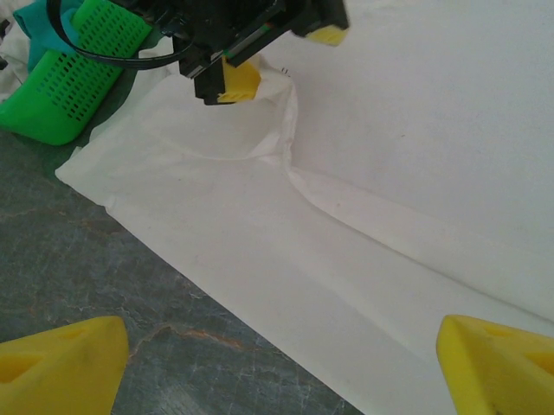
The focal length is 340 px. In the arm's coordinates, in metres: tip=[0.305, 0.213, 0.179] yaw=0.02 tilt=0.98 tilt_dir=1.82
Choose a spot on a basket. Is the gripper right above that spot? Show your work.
Basket: at (50, 108)
Going straight down, the gripper lands at: (360, 362)
Error right in the image ≈ -0.310 m
Error up in the image ≈ 0.266 m
Image right, in the arm's axes = (cos(yaw), sin(yaw)) = (cos(0.02), sin(0.02)) = (1.000, 0.020)
Image up, in the arm's axes = (-sin(yaw), cos(yaw)) = (-0.020, 1.000)
Move = error right × image right + error up × image up = -0.310 × (1.000, 0.020) + 0.266 × (-0.020, 1.000) = (-0.315, 0.260) m
New position = tip + move = (0.305, 0.213) + (-0.315, 0.260) = (-0.010, 0.473) m
Distance to move = √((-0.315)² + 0.260²) = 0.408 m
Lined up (within 0.02 m)? 0.408 ≥ 0.02, so no
